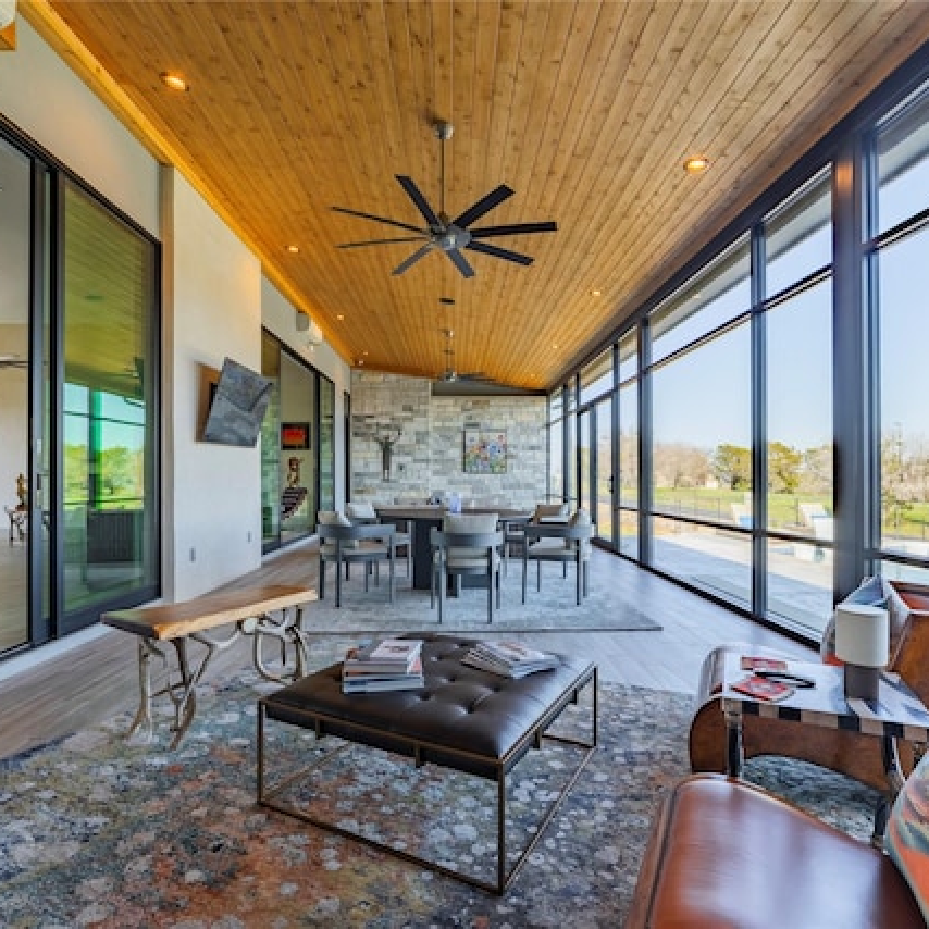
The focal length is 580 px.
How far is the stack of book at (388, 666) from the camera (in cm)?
191.7
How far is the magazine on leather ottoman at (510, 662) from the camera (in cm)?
211.7
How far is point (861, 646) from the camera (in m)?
1.687
